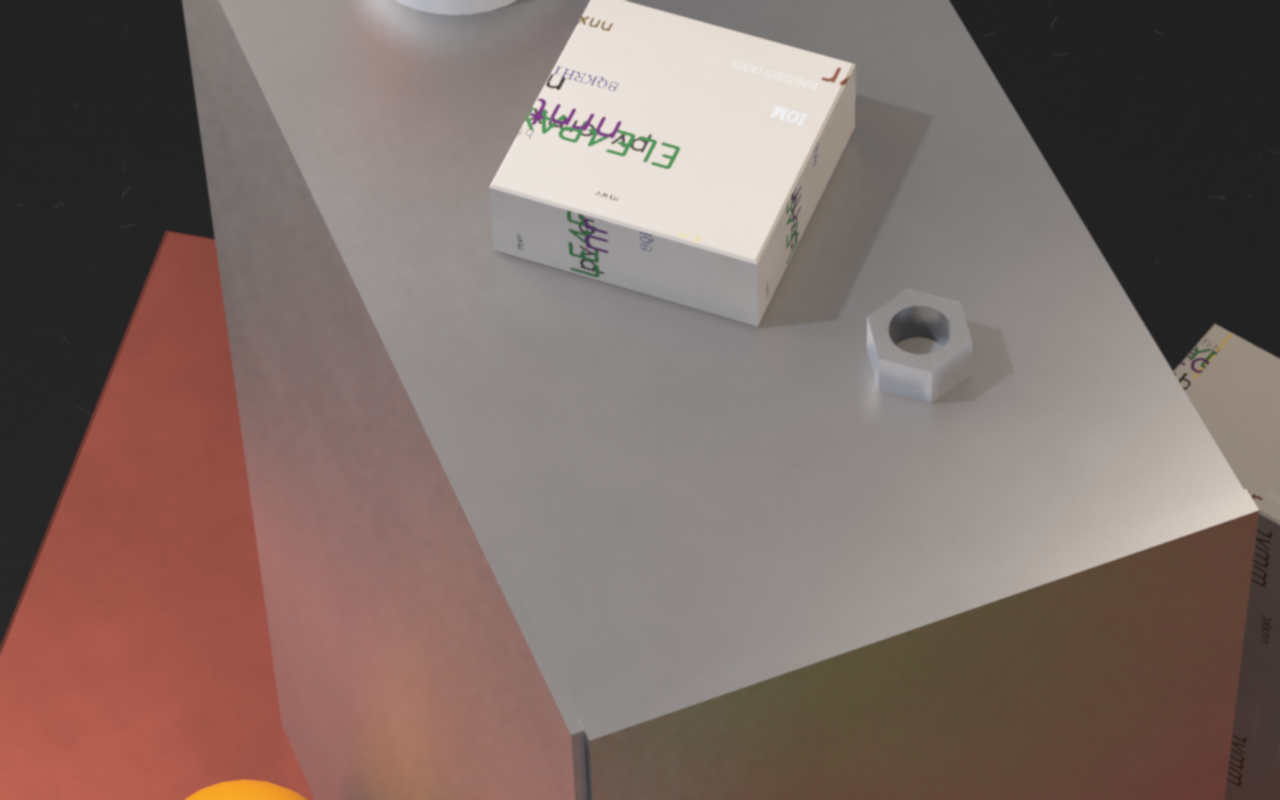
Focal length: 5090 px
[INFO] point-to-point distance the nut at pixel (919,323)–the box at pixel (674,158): 0.08 m.
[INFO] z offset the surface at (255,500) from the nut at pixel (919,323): 0.34 m.
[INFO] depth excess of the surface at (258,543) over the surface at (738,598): 0.41 m.
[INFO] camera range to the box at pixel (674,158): 1.39 m.
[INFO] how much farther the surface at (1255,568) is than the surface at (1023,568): 0.31 m.
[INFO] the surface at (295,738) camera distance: 1.80 m.
